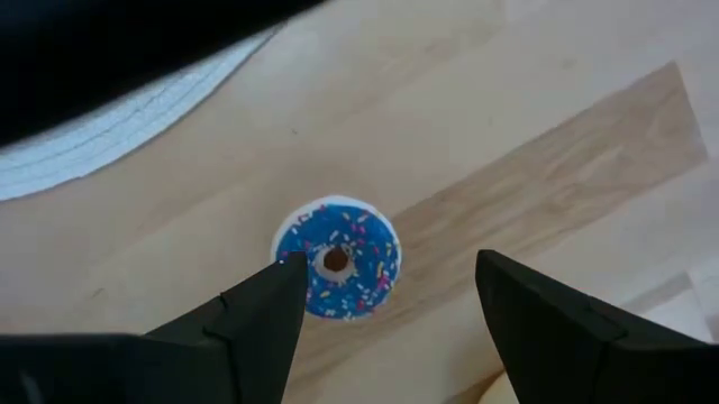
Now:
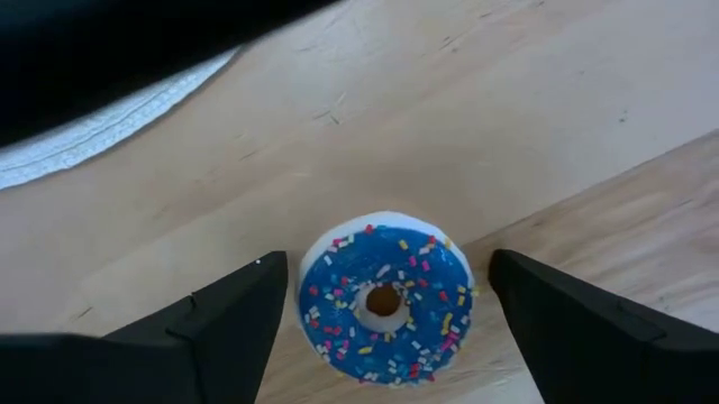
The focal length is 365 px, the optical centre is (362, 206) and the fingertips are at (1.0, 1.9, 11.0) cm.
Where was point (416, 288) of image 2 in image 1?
[357, 246]
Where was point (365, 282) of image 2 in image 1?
[321, 244]
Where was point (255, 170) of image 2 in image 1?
[236, 169]
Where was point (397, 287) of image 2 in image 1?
[344, 248]
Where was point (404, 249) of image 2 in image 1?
[347, 219]
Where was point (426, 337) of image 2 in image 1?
[366, 280]
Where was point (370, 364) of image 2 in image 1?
[328, 303]
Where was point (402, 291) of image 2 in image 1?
[348, 250]
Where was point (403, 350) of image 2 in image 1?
[351, 291]
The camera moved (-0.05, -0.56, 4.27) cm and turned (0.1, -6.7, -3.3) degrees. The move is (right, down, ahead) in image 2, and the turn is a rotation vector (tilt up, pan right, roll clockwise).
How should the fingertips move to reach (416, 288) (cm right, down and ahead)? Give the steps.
In image 1: (357, 246)
Lens distortion: small
With the camera's turn undone = (357, 246) rotated by (-0.1, 6.7, 3.3) degrees = (397, 248)
Disparity in y = 248 - 288 = -40 px
Pixels from centre = 248 - 206 = 42 px
Depth = (focal length * move down - pixels from centre * move ahead) / disparity = (365 * (-0.56) - 42 * 4.27) / (-40) = (-204.4 - 179.34) / (-40) = -383.74 / (-40) = 9.6 cm
Right of the camera = (x - centre x) * depth / focal length = (416 - 362) * 9.6 / 365 = 1.4 cm
Down from the camera = (y - centre y) * depth / focal length = (288 - 206) * 9.6 / 365 = 2.2 cm
Offset = (right, down, depth) - fingertips = (1.4, 2.2, 9.6) - (1.0, 1.9, 11.0) = (0.4, 0.3, -1.4) cm
Between the fingers? yes
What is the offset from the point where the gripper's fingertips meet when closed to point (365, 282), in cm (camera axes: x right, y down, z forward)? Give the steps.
In image 1: (321, 244)
Lens distortion: small
With the camera's turn undone = (321, 244) rotated by (-0.1, 6.7, 3.3) degrees = (362, 243)
Disparity in y = 243 - 282 = -39 px
Pixels from centre = 243 - 206 = 37 px
Depth = (focal length * move down - pixels from centre * move ahead) / disparity = (365 * (-0.56) - 37 * 4.27) / (-39) = (-204.4 - 157.99) / (-39) = -362.39 / (-39) = 9.3 cm
Right of the camera = (x - centre x) * depth / focal length = (365 - 362) * 9.3 / 365 = 0.1 cm
Down from the camera = (y - centre y) * depth / focal length = (282 - 206) * 9.3 / 365 = 1.9 cm
Offset = (right, down, depth) - fingertips = (0.1, 1.9, 9.3) - (1.0, 1.9, 11.0) = (-0.9, 0.0, -1.7) cm
Between the fingers? yes
